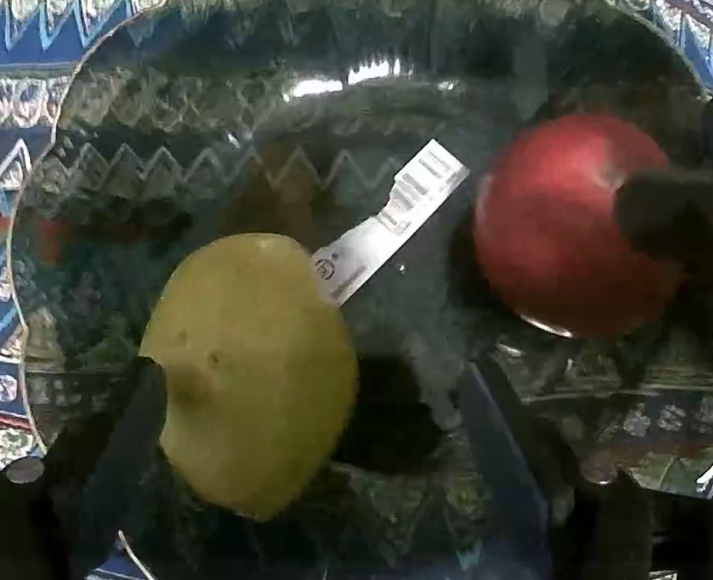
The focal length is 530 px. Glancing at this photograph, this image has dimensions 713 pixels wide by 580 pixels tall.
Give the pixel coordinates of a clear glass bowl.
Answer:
[316,61]

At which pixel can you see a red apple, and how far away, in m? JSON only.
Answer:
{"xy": [556, 224], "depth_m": 0.133}

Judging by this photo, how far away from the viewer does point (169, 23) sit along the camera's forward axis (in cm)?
16.3

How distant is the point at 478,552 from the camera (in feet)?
0.538

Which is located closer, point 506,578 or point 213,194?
point 506,578

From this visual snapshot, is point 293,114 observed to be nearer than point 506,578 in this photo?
No

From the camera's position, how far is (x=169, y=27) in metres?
0.164

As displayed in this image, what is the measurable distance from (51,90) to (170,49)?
7.2 cm

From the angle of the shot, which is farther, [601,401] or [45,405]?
[601,401]

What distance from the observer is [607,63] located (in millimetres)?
167

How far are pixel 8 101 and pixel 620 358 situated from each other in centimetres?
28.0

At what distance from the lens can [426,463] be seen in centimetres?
17.5

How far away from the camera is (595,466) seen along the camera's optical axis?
79 millimetres

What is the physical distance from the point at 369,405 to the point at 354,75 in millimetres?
123

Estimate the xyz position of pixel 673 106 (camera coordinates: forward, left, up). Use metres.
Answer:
(0.155, -0.115, 0.061)

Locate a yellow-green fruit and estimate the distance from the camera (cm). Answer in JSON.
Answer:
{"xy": [251, 370], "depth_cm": 12.0}

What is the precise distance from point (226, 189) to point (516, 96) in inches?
4.66

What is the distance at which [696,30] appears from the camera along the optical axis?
0.663ft

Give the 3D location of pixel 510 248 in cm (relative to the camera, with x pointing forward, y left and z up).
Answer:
(14.4, -4.4, 1.1)

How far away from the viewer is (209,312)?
0.404ft
